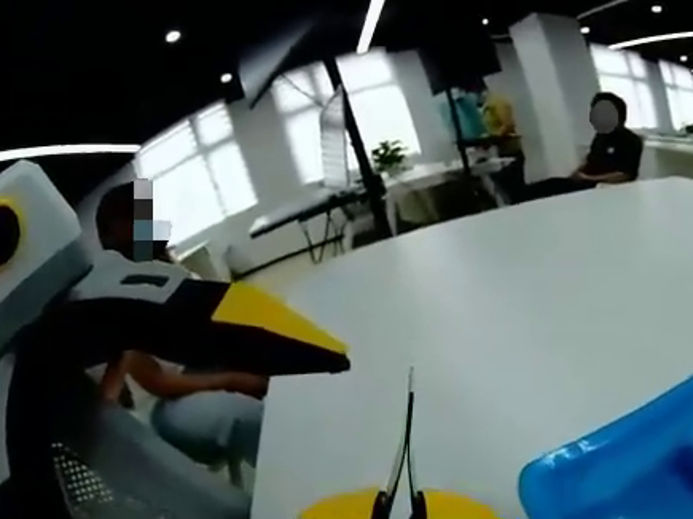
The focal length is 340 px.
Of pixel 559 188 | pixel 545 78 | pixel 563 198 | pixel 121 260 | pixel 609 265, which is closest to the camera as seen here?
pixel 121 260

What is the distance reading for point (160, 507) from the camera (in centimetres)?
13.5

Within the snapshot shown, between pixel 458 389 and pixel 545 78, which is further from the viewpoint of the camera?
pixel 545 78

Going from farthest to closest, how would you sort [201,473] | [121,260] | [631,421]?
[201,473] → [121,260] → [631,421]

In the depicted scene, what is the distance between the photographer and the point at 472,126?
1.63 m

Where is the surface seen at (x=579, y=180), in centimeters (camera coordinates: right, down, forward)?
(134.3, -54.8, 163.7)

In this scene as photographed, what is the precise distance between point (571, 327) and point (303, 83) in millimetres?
4428

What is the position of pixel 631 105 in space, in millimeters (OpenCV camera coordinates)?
(3985, -2637, 3308)

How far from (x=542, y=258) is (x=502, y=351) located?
20.4 centimetres

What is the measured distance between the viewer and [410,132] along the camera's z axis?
4105 millimetres

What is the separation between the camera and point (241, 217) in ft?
14.26

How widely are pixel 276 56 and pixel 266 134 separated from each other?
3.65 meters

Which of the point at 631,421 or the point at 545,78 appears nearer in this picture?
the point at 631,421

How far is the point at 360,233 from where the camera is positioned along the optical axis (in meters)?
2.23

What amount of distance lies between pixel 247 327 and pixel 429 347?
0.21 meters

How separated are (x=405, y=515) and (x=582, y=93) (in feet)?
13.97

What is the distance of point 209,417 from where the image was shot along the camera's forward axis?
2.269 feet

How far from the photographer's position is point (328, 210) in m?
0.76

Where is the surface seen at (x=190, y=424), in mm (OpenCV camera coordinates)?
(-403, 379, 699)

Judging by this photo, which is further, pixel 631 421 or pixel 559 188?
pixel 559 188

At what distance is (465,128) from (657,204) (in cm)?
133.1

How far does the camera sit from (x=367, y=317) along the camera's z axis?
374 millimetres

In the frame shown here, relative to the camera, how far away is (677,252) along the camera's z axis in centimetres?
27.4
